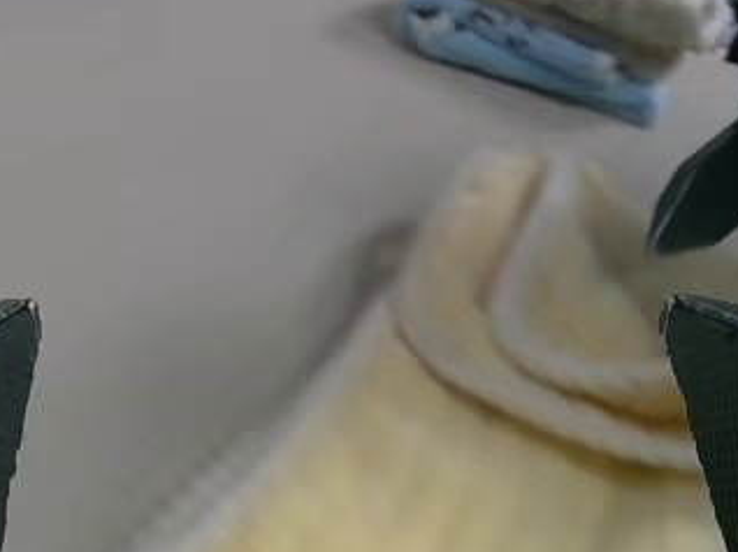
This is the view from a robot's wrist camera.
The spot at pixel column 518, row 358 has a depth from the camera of 27 centimeters.
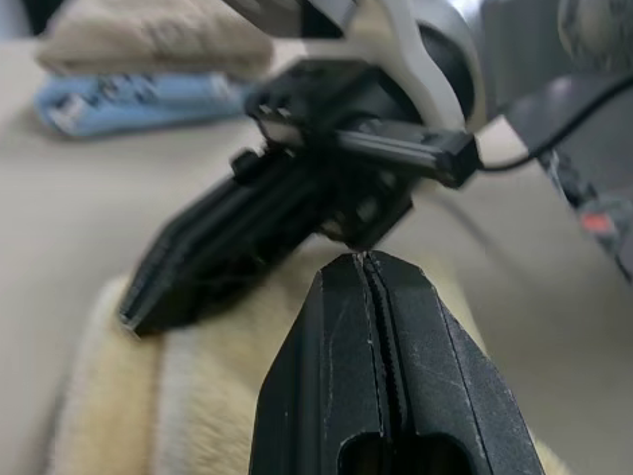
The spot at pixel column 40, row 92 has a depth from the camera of 35 centimeters.
